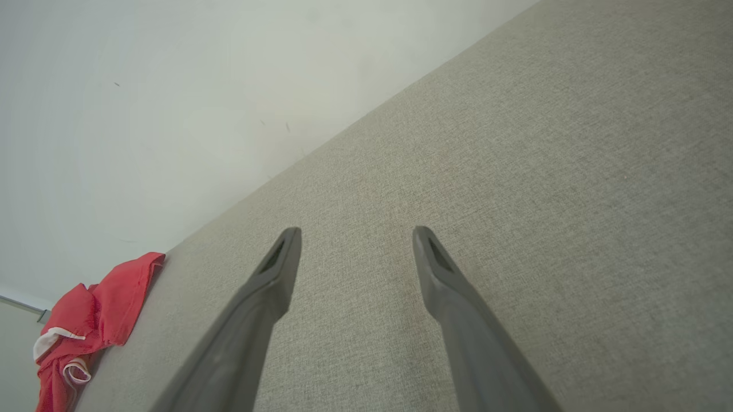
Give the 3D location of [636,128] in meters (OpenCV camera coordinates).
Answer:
(0.155, -0.043, 0.153)

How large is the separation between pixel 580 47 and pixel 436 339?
0.25 m

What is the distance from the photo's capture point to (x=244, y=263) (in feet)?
0.96

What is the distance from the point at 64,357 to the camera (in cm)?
35.7

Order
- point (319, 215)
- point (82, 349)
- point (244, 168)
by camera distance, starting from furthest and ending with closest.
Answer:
point (244, 168), point (82, 349), point (319, 215)

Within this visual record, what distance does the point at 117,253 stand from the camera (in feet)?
2.44

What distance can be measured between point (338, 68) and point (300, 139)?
158mm

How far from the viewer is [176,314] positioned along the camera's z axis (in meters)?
0.31

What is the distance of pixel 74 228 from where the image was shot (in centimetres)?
67.0

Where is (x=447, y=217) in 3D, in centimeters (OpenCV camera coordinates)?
(5.6, 0.9, 18.7)

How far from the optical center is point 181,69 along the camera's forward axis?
0.46m

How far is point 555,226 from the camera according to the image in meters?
0.15

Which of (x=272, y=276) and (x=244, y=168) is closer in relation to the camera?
(x=272, y=276)

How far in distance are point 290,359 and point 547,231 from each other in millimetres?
179

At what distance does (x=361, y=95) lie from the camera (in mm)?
521

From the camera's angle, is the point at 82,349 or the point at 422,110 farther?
the point at 82,349

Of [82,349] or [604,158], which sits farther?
[82,349]

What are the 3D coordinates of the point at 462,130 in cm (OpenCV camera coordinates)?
(8.1, -6.1, 23.0)

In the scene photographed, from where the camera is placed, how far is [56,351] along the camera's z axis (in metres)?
0.36

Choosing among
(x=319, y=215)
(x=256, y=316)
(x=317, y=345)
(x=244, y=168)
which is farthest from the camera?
(x=244, y=168)

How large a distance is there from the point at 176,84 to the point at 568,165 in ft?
1.89

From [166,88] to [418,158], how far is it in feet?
1.60

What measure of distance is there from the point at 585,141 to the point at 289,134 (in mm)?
496
